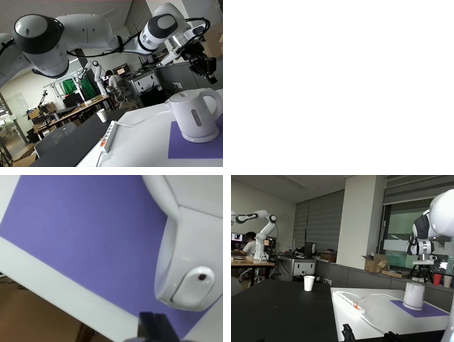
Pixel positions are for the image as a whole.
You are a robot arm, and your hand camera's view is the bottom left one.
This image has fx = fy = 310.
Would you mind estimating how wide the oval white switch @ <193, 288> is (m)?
0.016 metres
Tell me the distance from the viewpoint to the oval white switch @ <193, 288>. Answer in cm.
17.3 centimetres
